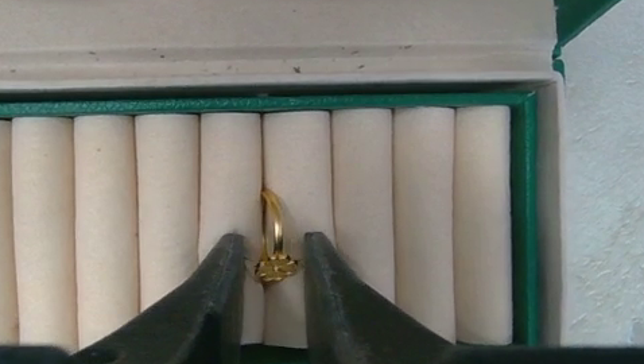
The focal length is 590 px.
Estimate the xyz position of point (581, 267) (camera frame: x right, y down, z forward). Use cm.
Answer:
(9.3, 3.1, 21.8)

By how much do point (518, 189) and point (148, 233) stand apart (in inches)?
3.70

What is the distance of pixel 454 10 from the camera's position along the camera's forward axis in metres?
0.14

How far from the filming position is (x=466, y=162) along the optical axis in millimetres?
152

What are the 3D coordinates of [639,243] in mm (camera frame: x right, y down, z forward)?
(115, 22, 222)

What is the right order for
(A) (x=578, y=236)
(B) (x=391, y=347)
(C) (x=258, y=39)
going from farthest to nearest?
1. (A) (x=578, y=236)
2. (C) (x=258, y=39)
3. (B) (x=391, y=347)

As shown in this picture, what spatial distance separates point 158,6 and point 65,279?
69 millimetres

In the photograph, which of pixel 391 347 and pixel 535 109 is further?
pixel 535 109

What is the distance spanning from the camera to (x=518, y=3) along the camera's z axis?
0.484 ft

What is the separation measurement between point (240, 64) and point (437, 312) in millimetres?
79

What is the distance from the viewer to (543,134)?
151 millimetres

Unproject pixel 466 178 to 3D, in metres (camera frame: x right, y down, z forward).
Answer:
(0.037, -0.001, 0.152)

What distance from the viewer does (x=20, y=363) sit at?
36 millimetres

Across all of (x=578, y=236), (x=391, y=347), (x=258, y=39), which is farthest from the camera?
(x=578, y=236)

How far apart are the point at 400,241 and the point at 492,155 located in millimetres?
32

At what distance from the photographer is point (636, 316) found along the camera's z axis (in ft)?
0.73

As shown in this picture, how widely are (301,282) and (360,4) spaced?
0.07 meters

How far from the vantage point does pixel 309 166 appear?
0.478 ft

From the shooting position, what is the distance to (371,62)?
14.3 cm

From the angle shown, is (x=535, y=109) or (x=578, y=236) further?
(x=578, y=236)

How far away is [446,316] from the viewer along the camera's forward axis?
15.2 centimetres

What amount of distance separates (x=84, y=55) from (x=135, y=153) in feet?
0.08

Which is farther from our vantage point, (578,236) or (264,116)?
(578,236)
